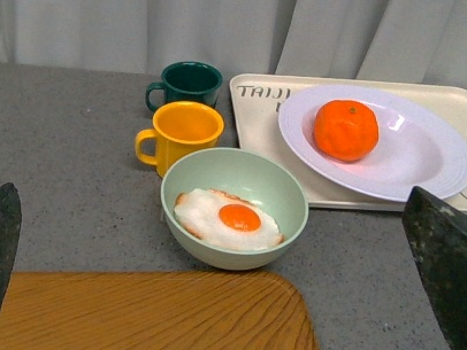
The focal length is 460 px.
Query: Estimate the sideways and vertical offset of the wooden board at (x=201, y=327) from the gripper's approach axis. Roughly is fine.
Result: 0.02 meters to the right and 0.25 meters down
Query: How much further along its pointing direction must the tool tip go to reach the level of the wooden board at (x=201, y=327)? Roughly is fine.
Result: 0.15 meters
